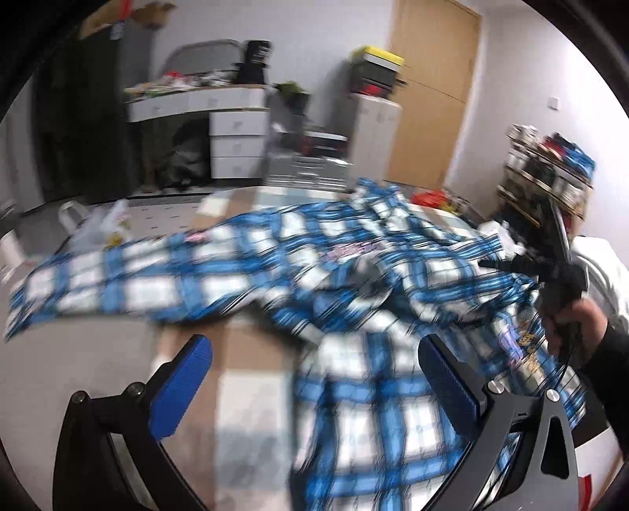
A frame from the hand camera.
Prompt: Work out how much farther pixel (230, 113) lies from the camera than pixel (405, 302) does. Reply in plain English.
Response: The gap is 784 millimetres.

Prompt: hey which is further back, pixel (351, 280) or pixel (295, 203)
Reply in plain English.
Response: Pixel (295, 203) is deeper.

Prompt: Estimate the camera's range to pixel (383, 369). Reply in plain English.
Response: 237 millimetres or so.

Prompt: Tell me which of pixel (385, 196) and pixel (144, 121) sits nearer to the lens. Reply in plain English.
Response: Pixel (385, 196), it seems.

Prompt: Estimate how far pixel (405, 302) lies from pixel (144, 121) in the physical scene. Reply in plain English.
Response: Roughly 1734 millimetres in a straight line.

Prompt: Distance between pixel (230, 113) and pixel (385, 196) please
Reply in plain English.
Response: Roughly 1121 millimetres.

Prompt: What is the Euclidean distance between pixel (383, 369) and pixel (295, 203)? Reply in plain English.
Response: Approximately 394 millimetres.

